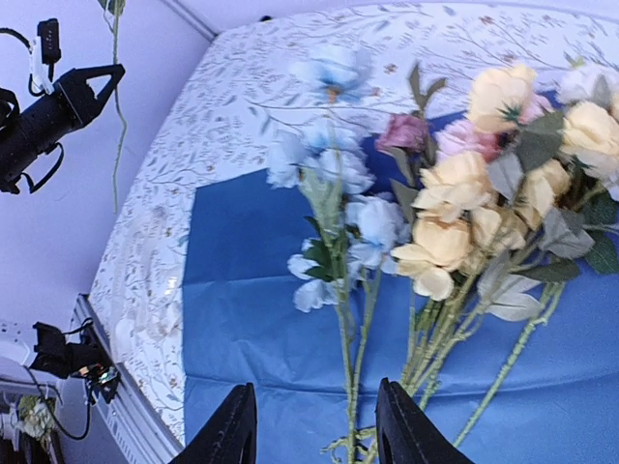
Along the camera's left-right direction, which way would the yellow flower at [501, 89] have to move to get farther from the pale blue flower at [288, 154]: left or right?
right

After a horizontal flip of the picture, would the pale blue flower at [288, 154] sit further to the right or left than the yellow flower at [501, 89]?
right

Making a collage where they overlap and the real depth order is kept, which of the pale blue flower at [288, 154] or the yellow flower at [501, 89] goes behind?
the pale blue flower

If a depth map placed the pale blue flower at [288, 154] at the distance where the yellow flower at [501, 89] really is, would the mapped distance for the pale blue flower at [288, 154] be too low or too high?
too low

